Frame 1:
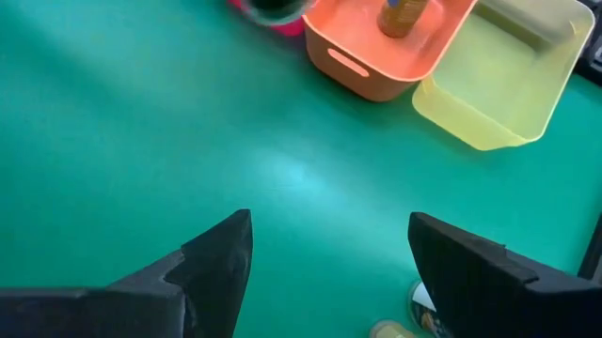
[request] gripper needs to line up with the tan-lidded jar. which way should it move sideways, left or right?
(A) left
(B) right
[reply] (B) right
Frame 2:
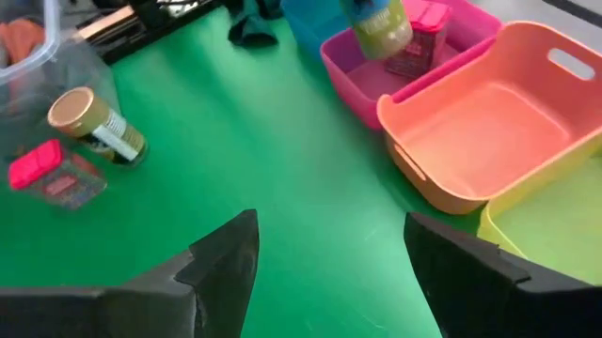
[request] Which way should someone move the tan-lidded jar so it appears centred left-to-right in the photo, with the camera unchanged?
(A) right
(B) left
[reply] (A) right
